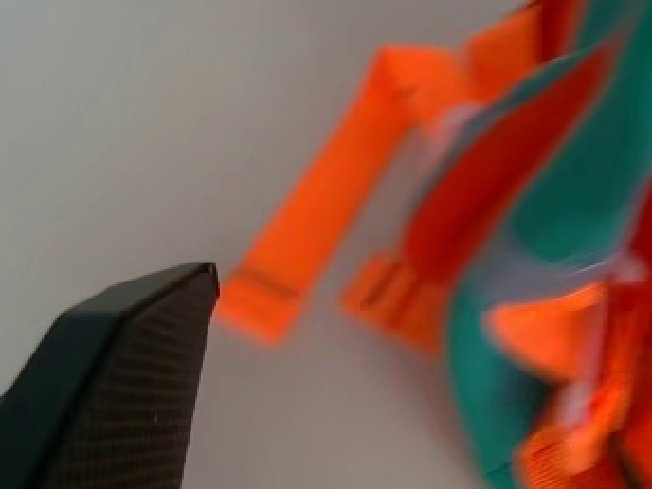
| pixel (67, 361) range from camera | 0.07 meters |
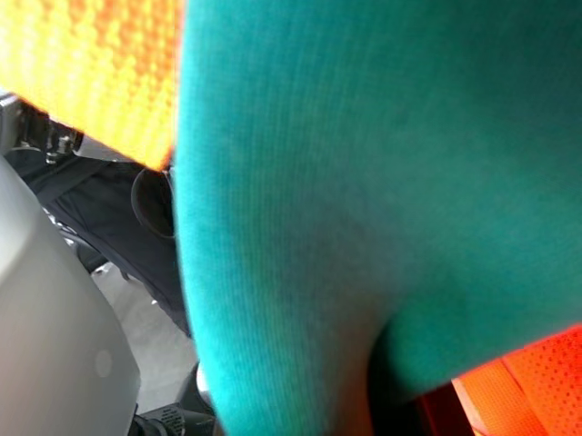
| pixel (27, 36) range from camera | 0.06 meters |
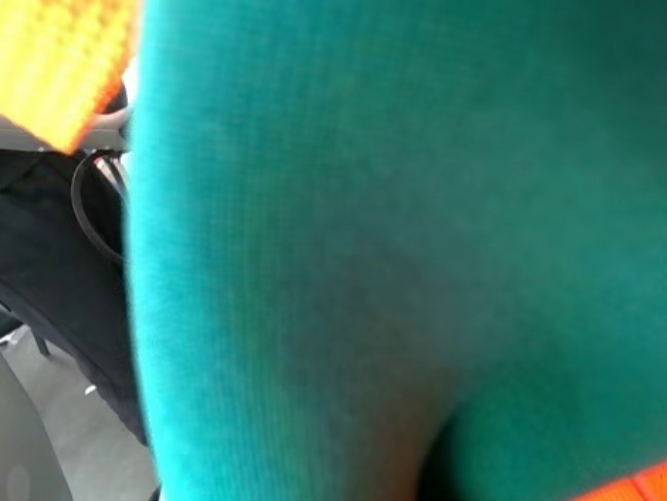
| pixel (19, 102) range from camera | 0.07 meters |
